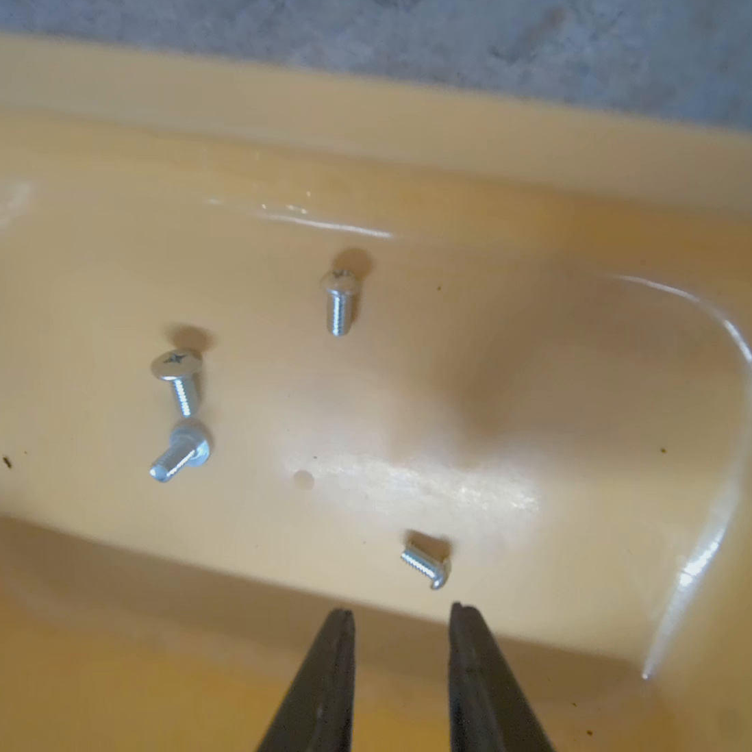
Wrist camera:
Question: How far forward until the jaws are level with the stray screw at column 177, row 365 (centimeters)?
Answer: 4.5 cm

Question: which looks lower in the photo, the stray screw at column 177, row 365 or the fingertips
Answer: the fingertips

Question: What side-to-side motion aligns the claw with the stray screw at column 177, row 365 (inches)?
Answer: left by 2.4 in

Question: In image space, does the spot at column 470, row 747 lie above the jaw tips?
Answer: no

